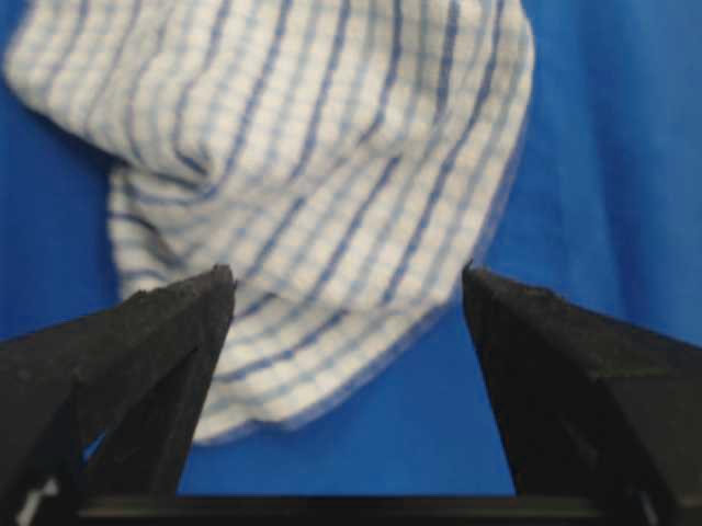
### Could you work out the distance between the spot at (552, 380) and the towel located at (317, 163)?
9.3 inches

### In this picture, how far from the camera is the towel located at (317, 163)?
13.0 inches

### Say which is nearer to the lens: the spot at (40, 223) or the spot at (552, 380).
the spot at (552, 380)

### How far away from the viewer does the spot at (245, 100) sit?
12.5 inches

### How far off is the spot at (312, 414) from the spot at (245, 100)?
5.7 inches

### For the log: distance between the spot at (112, 492) and the spot at (468, 414)?
8.4 inches

### What is the distance between the camera and the spot at (370, 125)?
13.3 inches

